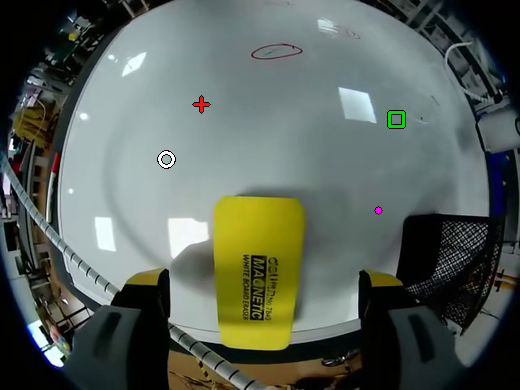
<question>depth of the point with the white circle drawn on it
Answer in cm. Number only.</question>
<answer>11.8</answer>
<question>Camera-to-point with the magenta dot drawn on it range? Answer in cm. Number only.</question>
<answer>11.6</answer>
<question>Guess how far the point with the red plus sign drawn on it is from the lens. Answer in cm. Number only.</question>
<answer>11.9</answer>
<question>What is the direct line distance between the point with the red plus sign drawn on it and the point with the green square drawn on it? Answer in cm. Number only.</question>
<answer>18.4</answer>
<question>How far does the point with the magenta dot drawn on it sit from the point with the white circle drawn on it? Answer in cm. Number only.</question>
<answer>17.5</answer>
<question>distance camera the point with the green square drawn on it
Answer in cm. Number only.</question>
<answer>11.9</answer>
